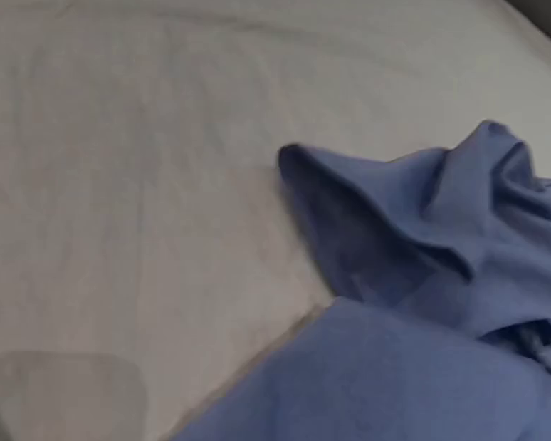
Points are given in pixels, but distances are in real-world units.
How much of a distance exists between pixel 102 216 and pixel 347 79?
180 mm

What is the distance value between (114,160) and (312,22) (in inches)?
8.43

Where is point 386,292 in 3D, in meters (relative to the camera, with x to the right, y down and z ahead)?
(0.052, 0.032, 0.184)

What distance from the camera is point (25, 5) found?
206 mm

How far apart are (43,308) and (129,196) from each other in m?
0.05

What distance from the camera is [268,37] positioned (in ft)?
0.82

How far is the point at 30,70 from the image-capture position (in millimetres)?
167

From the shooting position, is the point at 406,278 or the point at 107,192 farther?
the point at 406,278

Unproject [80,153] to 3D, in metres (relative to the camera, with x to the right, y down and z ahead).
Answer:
(-0.073, -0.029, 0.144)

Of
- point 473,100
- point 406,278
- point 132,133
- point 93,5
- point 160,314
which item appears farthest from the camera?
point 473,100

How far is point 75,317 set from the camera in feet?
0.36

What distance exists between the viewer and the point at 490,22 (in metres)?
0.61

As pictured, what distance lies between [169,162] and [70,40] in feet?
0.35

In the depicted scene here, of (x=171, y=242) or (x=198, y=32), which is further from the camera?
(x=198, y=32)

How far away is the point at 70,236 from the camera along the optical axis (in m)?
0.12

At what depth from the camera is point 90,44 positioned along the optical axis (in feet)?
0.63

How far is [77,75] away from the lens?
173mm

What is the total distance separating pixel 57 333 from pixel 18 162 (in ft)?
0.23

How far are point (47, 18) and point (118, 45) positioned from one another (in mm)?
57

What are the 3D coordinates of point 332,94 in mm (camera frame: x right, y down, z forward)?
(34, -73, 229)

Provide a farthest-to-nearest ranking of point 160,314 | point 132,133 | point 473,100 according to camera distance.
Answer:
point 473,100
point 132,133
point 160,314

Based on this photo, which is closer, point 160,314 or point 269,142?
point 160,314

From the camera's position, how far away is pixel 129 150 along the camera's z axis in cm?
15.3
